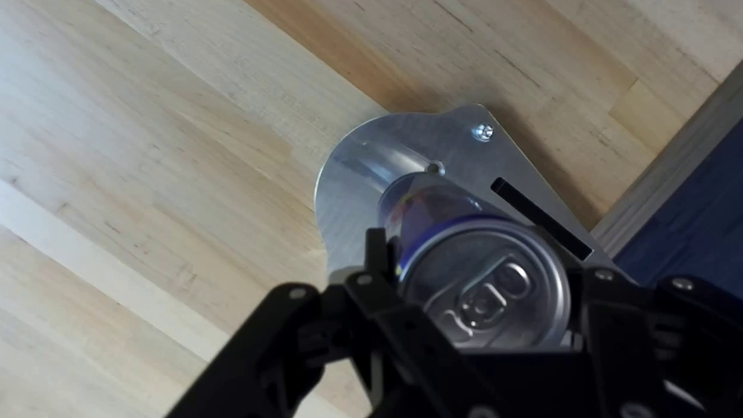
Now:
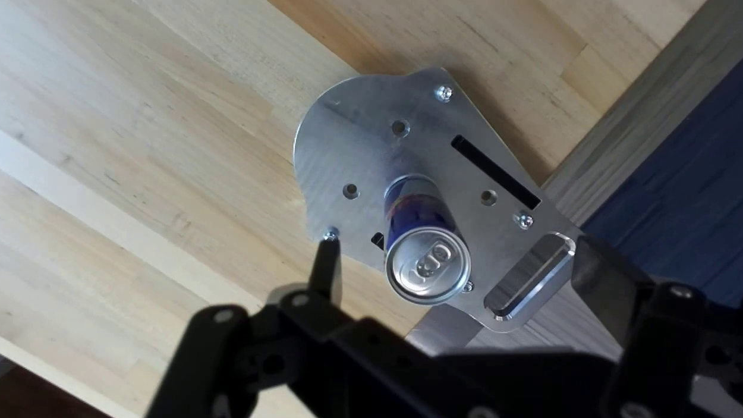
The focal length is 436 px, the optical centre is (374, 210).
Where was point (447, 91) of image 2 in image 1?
[487, 130]
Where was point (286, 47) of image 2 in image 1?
[308, 83]
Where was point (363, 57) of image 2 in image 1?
[392, 94]
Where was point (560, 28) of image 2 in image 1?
[608, 62]
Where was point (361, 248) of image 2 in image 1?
hidden
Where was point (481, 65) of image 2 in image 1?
[521, 102]
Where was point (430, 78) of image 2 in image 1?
[468, 116]
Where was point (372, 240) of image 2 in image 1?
hidden
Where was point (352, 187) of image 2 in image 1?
hidden
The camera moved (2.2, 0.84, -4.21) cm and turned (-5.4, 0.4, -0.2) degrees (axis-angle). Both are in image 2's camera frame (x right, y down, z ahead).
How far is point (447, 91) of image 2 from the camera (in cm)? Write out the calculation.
Same point in image 1: (487, 130)
Lens distortion: small
Corrected for the turn = (487, 130) rotated by (5.4, -0.4, 0.2) degrees = (487, 87)
Disparity in x = 487 - 447 = 40 px
Pixels from centre = 487 - 374 = 113 px
Depth = (focal length * move right - pixels from centre * move ahead) / disparity = (436 * 2.2 - 113 * (-4.21)) / 40 = (959.2 - (-475.73)) / 40 = 1434.93 / 40 = 35.9 cm
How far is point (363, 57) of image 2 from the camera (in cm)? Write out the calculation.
Same point in image 1: (392, 94)
Lens distortion: small
Corrected for the turn = (392, 94) rotated by (5.4, -0.4, 0.2) degrees = (390, 49)
Disparity in x = 390 - 363 = 27 px
Pixels from centre = 390 - 374 = 16 px
Depth = (focal length * move right - pixels from centre * move ahead) / disparity = (436 * 2.2 - 16 * (-4.21)) / 27 = (959.2 - (-67.36)) / 27 = 1026.56 / 27 = 38.0 cm
